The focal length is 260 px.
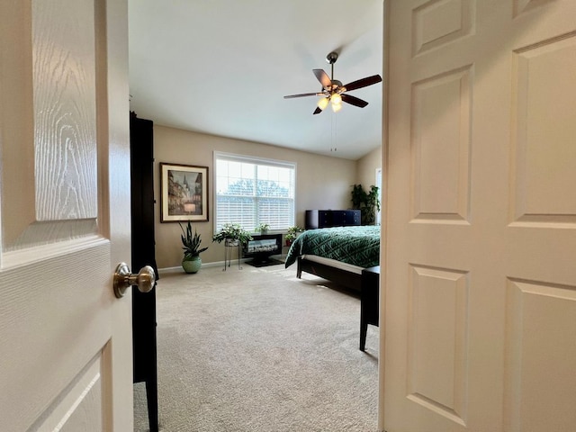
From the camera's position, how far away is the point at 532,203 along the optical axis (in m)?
0.90

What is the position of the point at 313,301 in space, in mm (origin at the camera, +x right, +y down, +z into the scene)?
(308, 1032, 3121)

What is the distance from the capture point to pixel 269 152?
5.73 meters

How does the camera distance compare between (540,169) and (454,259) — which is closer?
(540,169)

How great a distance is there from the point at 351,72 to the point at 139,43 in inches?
104

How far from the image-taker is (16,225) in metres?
0.32

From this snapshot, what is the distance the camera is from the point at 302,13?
261cm

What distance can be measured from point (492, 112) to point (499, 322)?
2.57 ft

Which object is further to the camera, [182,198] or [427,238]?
[182,198]

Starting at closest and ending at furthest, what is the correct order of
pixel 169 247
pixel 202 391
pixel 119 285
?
pixel 119 285 < pixel 202 391 < pixel 169 247

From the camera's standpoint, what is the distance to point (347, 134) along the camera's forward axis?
227 inches

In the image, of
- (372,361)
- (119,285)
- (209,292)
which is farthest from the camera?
(209,292)

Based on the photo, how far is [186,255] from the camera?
178 inches

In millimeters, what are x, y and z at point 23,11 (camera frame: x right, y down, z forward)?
(-342, -265, 336)

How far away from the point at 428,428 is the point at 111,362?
1330mm

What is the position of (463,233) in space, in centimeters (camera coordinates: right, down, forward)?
(70, 7, 104)

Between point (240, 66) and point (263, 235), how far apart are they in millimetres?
3219

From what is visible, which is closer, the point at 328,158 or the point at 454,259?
the point at 454,259

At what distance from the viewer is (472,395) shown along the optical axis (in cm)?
104

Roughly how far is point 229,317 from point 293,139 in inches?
157

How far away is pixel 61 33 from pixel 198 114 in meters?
4.25

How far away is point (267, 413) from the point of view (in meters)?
1.42

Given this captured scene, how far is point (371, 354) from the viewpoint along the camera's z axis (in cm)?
203
